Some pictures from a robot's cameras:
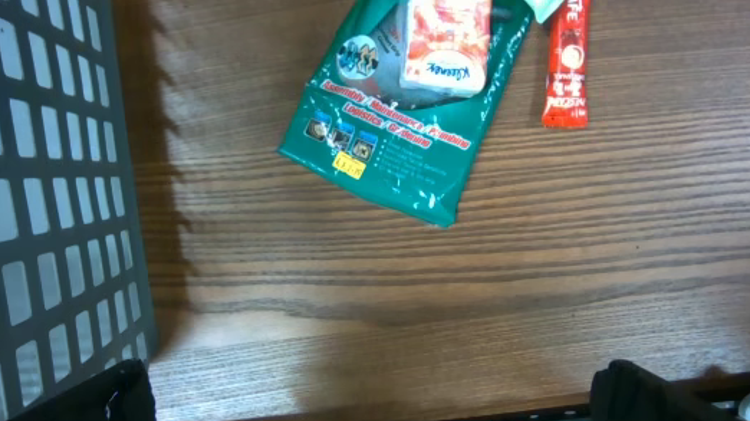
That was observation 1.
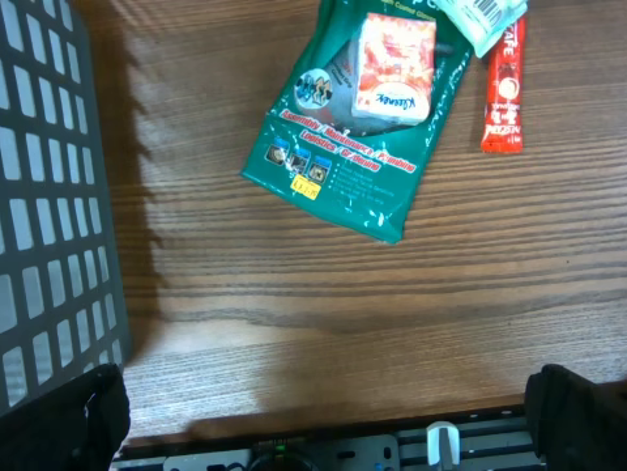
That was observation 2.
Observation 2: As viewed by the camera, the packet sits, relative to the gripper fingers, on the right.
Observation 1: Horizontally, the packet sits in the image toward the right.
